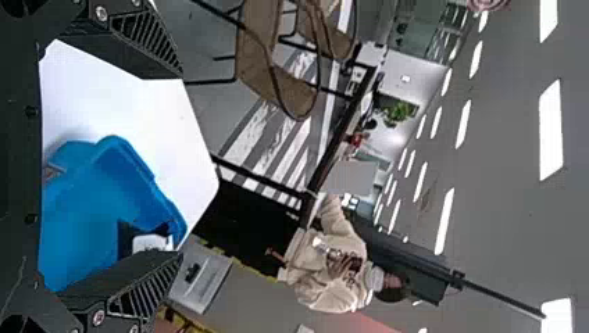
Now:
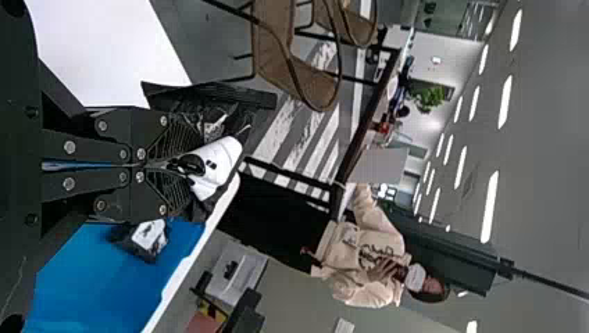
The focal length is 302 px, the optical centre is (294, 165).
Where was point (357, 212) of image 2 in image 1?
[326, 220]
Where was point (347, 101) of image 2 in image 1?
[320, 111]
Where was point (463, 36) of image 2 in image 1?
[429, 59]
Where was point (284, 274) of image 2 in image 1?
[249, 278]
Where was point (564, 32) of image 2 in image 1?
[516, 67]
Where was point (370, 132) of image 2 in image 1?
[343, 144]
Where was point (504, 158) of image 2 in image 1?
[459, 177]
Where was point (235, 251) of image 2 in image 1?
[198, 253]
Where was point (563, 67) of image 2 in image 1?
[513, 97]
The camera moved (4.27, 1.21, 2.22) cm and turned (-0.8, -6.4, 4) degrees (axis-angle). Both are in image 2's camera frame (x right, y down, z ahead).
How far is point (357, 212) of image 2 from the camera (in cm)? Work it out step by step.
Match in image 1: (326, 220)
Lens distortion: small
Without the rotation = (326, 220) rotated by (0.8, 6.4, -4) degrees = (364, 213)
Parallax in x = 364 - 357 = 7 px, too small to triangulate
Depth ~ 174.5 cm
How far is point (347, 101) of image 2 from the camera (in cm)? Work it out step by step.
Match in image 1: (320, 111)
Lens distortion: small
Without the rotation = (320, 111) rotated by (0.8, 6.4, -4) degrees = (350, 103)
Parallax in x = 350 - 347 = 3 px, too small to triangulate
Depth ~ 552.1 cm
